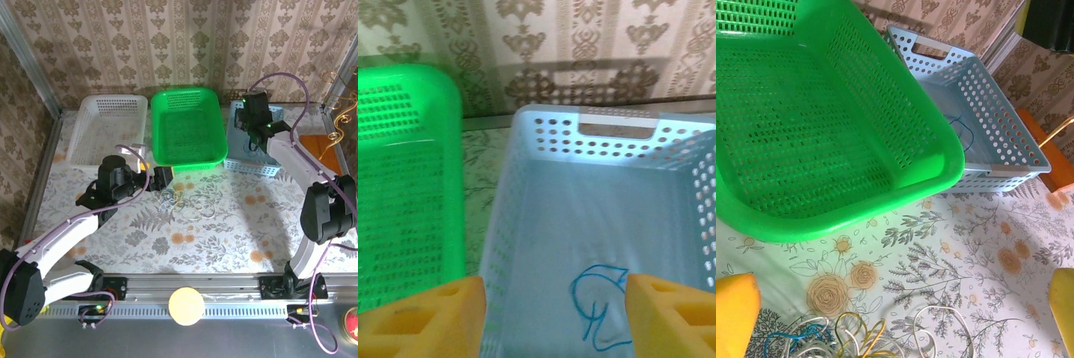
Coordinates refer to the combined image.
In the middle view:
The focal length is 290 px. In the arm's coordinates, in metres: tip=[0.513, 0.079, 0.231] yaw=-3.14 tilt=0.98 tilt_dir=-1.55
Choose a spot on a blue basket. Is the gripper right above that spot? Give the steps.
Blue basket: at (617, 130)
Where the gripper would land: (561, 331)
Offset right in the picture: about 0.065 m
Offset up in the picture: about 0.184 m
Picture right, in the arm's axes = (cos(yaw), sin(yaw)) = (cos(-3.14), sin(-3.14)) = (-1.000, -0.002)
Picture up, in the arm's axes = (-sin(yaw), cos(yaw)) = (0.002, -1.000)
Move = offset right * picture right + offset up * picture up = 0.065 * (-1.000, -0.002) + 0.184 * (0.002, -1.000) = (-0.065, -0.184) m
Target = tip + move = (0.513, 0.079) + (-0.065, -0.184) = (0.448, -0.105) m
Length of the move = sqrt((-0.065)^2 + (-0.184)^2) = 0.195 m
Lined up (within 0.02 m)? 0.195 >= 0.02, so no
